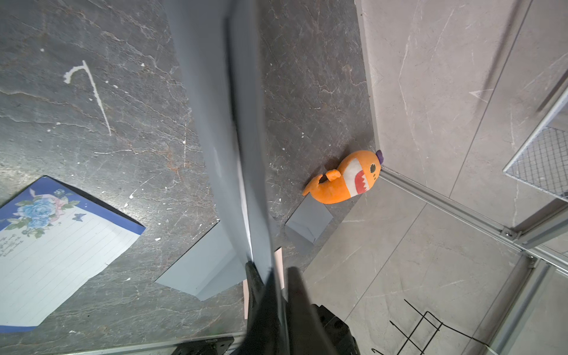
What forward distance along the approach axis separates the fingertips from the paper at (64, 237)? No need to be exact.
4in
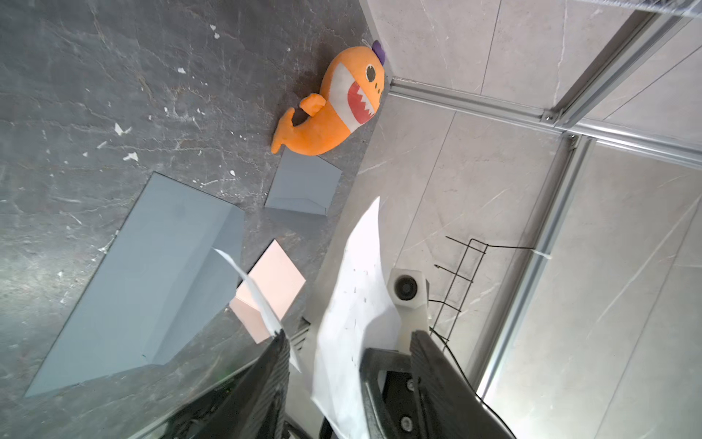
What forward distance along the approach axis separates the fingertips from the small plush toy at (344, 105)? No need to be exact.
14in
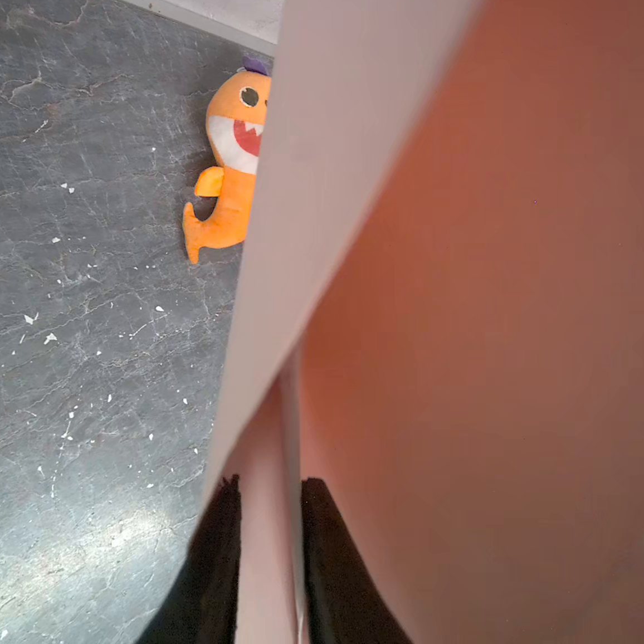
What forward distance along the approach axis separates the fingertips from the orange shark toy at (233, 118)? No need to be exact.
16in
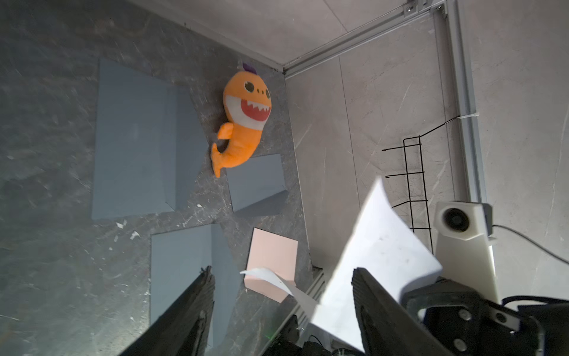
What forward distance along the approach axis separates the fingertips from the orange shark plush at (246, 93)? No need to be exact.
15in
